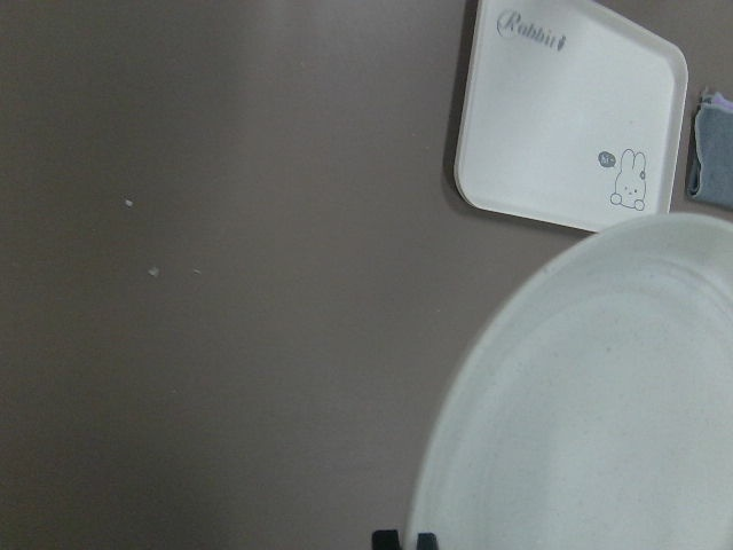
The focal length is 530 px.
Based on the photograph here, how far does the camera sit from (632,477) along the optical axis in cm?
19.7

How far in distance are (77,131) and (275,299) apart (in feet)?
0.543

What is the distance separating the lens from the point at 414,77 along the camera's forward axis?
1.403 ft

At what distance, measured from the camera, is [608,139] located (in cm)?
54.2

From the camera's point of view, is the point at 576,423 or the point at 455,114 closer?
the point at 576,423

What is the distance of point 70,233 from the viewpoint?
1.064ft

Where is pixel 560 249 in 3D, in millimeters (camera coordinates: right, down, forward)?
(191, -29, 527)

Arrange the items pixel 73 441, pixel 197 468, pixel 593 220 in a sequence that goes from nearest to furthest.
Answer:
pixel 73 441 → pixel 197 468 → pixel 593 220

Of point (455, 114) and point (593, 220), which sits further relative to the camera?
point (593, 220)

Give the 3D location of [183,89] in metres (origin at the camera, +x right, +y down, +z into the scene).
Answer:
(-0.119, -0.123, 0.347)

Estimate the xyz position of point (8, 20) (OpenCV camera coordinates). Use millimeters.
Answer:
(-203, -146, 299)

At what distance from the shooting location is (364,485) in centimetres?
44.2

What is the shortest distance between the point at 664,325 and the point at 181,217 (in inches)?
11.30

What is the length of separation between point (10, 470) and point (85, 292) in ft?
0.378

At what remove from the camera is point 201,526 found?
0.380 m

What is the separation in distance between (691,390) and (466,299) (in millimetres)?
275

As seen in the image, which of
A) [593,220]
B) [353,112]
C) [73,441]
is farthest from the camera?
[593,220]

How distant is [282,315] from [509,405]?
9.56 inches

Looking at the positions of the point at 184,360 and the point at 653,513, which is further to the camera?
the point at 184,360

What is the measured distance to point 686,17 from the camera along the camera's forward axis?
579 millimetres

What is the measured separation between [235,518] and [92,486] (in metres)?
0.103

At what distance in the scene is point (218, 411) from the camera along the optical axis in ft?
1.240

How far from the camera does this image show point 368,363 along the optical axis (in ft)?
1.419
